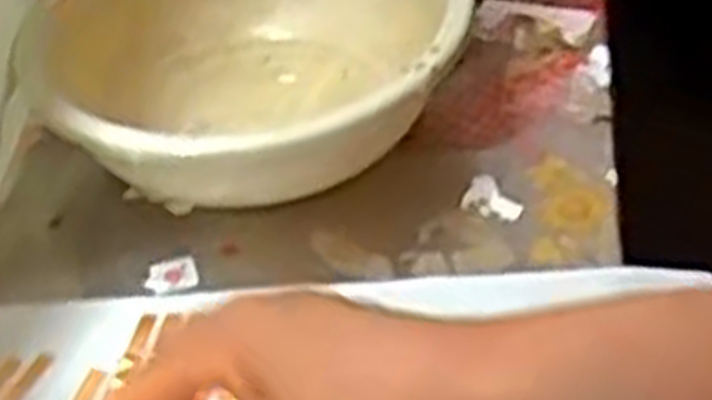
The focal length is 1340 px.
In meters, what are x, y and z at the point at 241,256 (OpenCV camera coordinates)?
(-0.047, 0.023, 0.548)

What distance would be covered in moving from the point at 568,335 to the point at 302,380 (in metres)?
0.073

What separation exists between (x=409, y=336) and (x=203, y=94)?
0.304m

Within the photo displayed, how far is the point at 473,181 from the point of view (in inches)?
22.47

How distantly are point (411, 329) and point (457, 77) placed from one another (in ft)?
0.912

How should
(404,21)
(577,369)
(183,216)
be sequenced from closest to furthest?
(577,369)
(183,216)
(404,21)

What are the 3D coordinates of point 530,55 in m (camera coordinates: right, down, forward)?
(0.081, -0.067, 0.629)

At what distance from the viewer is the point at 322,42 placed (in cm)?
64.2

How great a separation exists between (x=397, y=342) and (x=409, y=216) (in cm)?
19.5

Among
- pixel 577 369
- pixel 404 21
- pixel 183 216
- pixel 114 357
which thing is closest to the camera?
pixel 577 369

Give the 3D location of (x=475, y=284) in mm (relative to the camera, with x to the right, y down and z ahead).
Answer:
(46, 32, 524)

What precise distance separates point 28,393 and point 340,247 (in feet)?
0.447

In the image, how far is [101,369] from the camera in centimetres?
50.2

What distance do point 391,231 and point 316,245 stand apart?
0.105 ft

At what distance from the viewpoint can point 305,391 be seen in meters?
0.369

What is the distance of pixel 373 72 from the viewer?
2.086ft

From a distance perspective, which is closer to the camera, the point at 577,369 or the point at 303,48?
the point at 577,369

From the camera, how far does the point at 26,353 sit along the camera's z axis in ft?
1.693

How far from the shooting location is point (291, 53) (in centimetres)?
64.5

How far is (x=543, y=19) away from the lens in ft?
2.130

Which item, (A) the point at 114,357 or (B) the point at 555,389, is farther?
(A) the point at 114,357

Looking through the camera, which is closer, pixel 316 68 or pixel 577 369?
pixel 577 369

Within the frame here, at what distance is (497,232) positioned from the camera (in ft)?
1.774
